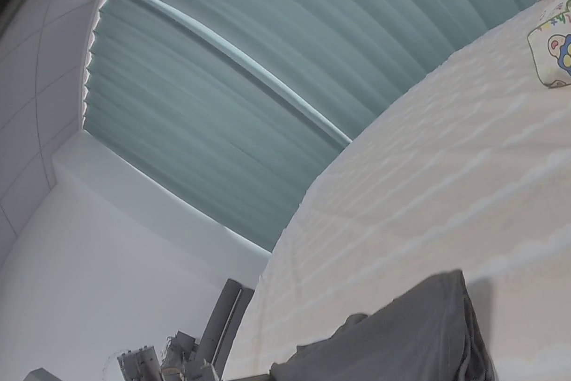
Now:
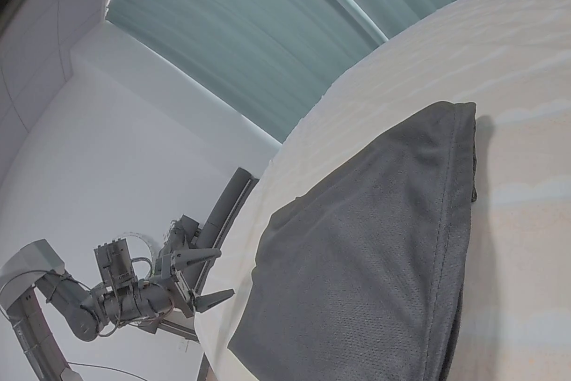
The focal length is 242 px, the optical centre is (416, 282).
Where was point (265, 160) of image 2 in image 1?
[255, 272]
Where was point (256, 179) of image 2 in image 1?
[247, 290]
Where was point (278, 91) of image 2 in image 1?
[256, 201]
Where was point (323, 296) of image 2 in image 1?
out of view
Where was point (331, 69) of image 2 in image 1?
[303, 175]
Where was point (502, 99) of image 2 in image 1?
[507, 226]
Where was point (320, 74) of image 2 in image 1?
[294, 181]
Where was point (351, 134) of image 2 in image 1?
[344, 261]
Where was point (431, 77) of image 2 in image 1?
[414, 193]
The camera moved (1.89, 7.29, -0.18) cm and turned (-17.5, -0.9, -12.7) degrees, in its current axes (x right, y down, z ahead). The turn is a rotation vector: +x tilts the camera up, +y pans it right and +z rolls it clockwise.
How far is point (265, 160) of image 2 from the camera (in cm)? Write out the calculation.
Same point in image 1: (255, 272)
Lens distortion: too large to triangulate
Estimated depth ≈ 198.3 cm
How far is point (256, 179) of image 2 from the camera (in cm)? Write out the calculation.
Same point in image 1: (247, 290)
Lens distortion: too large to triangulate
Estimated depth ≈ 196.5 cm
